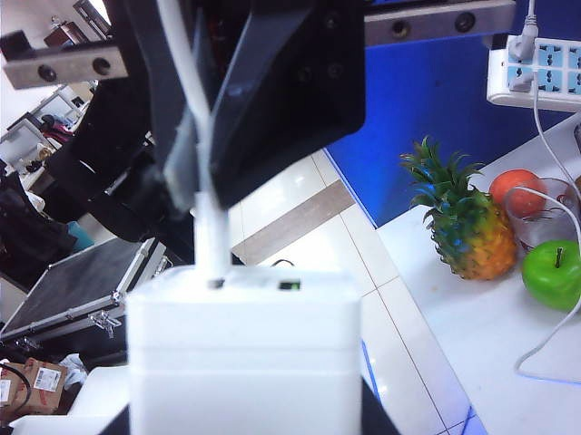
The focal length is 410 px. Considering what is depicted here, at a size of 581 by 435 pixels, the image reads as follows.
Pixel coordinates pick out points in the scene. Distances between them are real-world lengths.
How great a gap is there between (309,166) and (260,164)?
259.5cm

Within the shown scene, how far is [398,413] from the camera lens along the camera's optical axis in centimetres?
127.3

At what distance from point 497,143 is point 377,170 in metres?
0.217

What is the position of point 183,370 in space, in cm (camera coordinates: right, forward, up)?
(-2.1, 7.8, -2.9)

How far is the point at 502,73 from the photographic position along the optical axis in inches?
23.48

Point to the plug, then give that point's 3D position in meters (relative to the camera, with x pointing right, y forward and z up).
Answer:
(213,240), at (-0.017, 0.084, -0.005)

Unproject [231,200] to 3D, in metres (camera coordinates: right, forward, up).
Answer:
(-0.014, 0.088, 0.003)

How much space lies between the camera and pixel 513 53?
1.952ft

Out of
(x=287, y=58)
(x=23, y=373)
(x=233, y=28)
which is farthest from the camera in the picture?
(x=23, y=373)

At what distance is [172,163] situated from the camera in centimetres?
8.1

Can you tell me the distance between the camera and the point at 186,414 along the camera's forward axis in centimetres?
7.8

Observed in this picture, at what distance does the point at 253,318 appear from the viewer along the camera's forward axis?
0.078m

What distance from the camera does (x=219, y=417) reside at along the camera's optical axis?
0.079 metres

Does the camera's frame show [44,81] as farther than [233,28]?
Yes

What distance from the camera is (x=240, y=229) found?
260.6 centimetres

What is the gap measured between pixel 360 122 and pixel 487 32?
1.97 inches

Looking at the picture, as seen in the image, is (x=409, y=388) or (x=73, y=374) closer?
(x=409, y=388)

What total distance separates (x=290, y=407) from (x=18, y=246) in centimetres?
322.2
